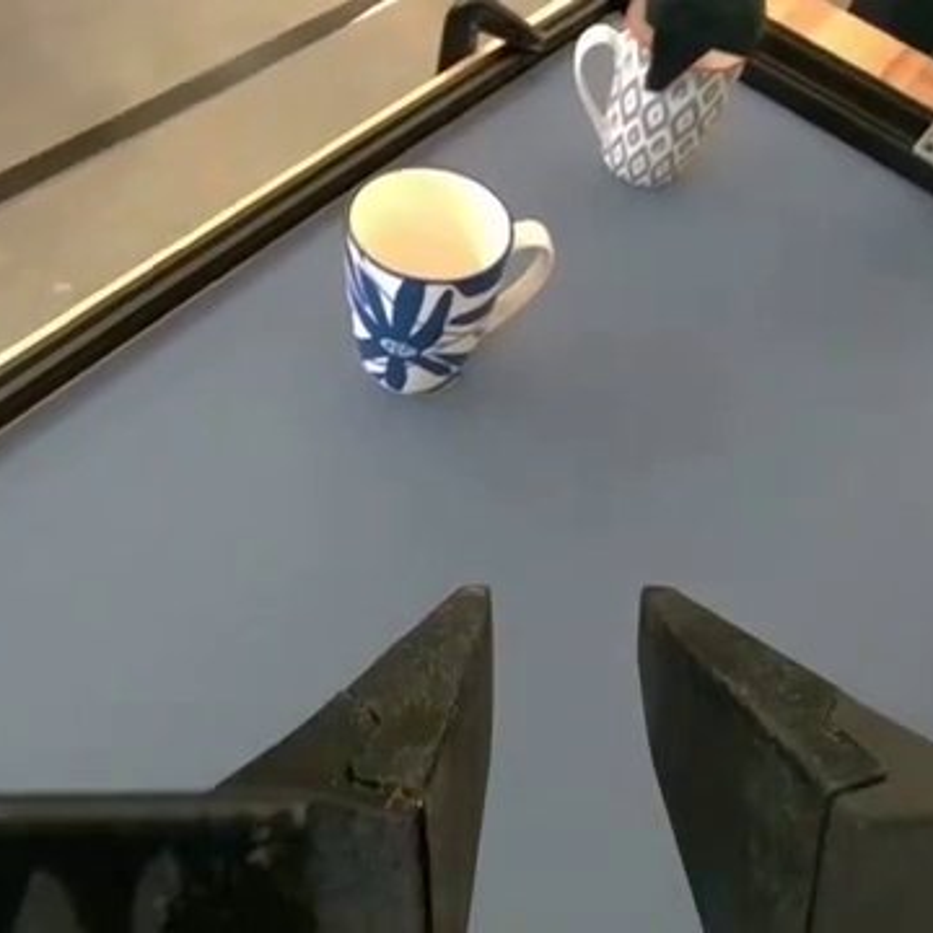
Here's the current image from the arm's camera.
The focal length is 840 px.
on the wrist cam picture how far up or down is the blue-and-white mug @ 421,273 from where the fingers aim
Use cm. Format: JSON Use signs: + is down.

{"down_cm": -0.4}

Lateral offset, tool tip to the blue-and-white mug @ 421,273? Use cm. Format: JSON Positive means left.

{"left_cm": 4.8}

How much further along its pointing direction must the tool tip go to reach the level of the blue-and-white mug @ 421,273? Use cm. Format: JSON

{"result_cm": 34.7}

